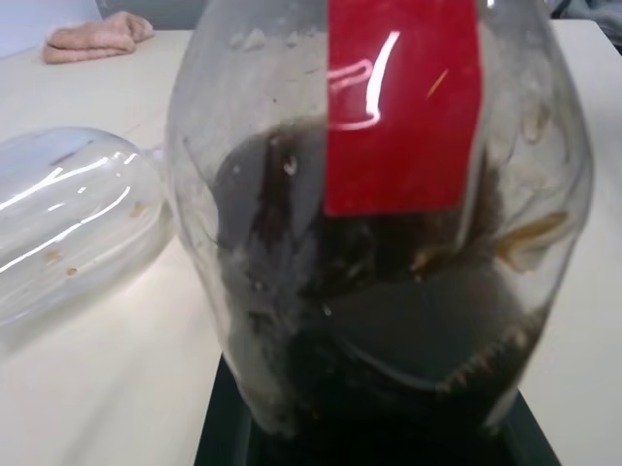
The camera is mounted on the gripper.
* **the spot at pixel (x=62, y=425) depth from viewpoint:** 138 mm
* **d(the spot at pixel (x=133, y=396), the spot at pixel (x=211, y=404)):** 96 mm
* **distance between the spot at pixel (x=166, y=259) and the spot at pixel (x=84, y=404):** 78 mm
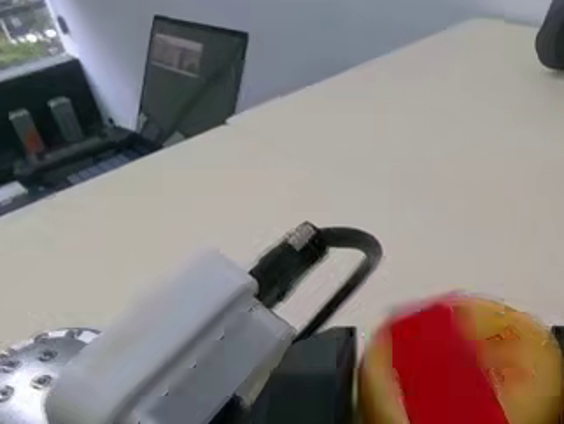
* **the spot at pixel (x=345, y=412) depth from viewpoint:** 78 mm
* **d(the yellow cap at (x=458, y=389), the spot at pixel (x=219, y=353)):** 71 mm
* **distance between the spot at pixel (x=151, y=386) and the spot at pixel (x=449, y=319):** 70 mm
